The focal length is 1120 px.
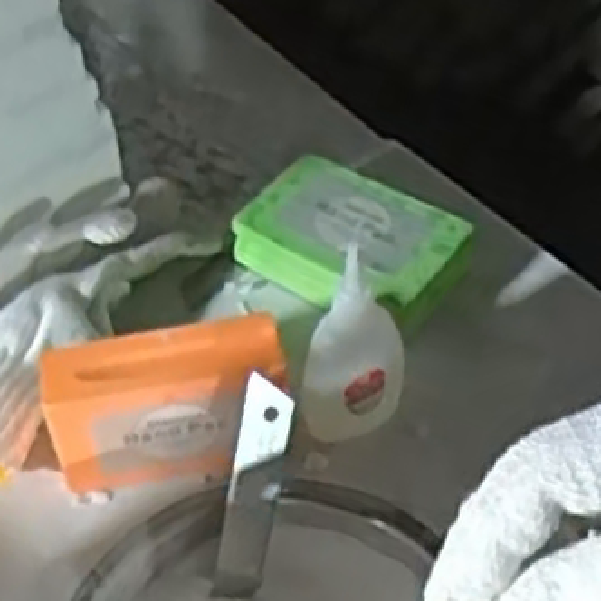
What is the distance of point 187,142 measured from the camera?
597 millimetres

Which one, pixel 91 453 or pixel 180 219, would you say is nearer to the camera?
pixel 91 453

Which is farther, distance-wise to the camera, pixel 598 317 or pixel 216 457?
pixel 598 317

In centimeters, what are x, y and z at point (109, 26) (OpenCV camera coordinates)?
(-11.5, -16.5, 66.6)

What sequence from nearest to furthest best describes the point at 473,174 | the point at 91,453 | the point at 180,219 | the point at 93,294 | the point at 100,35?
the point at 91,453
the point at 93,294
the point at 180,219
the point at 100,35
the point at 473,174

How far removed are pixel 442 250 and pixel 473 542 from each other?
0.208 m

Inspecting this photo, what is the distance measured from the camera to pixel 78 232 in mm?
472

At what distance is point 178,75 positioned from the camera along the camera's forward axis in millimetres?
638

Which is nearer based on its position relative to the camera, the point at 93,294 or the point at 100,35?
the point at 93,294

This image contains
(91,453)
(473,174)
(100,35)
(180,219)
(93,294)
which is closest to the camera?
(91,453)

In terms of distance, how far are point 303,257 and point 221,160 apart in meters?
0.114

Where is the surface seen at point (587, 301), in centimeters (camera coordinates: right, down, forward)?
(12.9, 0.0, 51.5)

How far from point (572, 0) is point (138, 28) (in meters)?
1.045

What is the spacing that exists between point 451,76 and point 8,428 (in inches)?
52.30

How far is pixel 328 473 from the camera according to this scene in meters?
0.458

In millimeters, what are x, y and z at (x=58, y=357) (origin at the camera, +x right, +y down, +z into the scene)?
(-92, 22, 419)

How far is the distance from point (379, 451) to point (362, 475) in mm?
14

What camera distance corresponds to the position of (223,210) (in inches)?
22.01

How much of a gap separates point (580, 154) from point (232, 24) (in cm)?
109.8

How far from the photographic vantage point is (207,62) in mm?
644

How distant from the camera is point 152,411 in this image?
0.422 m

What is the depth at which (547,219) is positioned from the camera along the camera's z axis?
5.677ft

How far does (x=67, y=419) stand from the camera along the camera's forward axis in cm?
41.2
